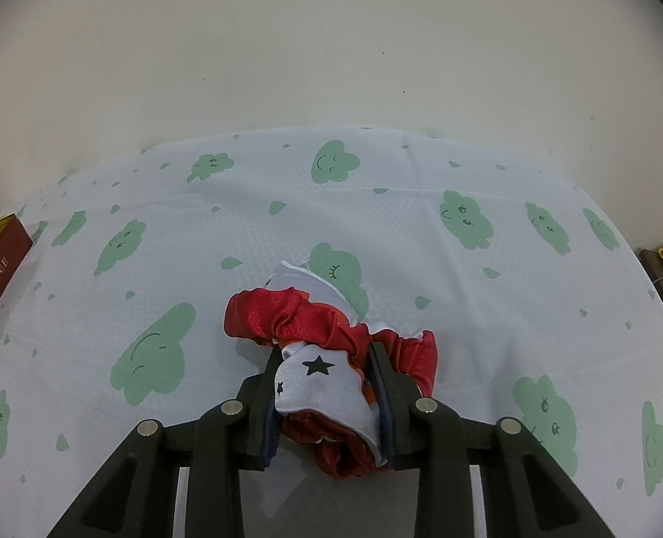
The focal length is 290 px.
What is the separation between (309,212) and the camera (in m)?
0.208

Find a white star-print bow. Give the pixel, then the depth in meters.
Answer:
(321, 373), 0.089 meters

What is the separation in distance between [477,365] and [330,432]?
0.280 feet

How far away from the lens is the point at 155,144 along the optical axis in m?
0.313

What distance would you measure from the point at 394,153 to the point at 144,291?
251 millimetres

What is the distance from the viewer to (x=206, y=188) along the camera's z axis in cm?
23.7

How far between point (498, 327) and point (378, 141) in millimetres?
225

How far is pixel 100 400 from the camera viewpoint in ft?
0.346

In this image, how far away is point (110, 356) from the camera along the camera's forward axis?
12.5 cm

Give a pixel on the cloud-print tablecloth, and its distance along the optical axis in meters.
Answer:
[423,241], 0.188 meters

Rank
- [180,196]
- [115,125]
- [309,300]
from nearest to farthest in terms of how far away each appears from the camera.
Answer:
[309,300]
[180,196]
[115,125]

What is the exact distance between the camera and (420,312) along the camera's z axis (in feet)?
0.486

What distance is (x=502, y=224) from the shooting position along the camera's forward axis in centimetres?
20.6

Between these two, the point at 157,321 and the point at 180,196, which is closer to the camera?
the point at 157,321

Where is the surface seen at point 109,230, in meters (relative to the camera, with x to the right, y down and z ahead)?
(-0.199, -0.037, 0.201)

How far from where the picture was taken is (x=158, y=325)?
0.141 meters

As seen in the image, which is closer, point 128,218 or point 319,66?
point 128,218

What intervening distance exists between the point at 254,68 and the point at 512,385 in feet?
1.166

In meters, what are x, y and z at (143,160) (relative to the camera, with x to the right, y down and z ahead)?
(-0.241, -0.143, 0.295)
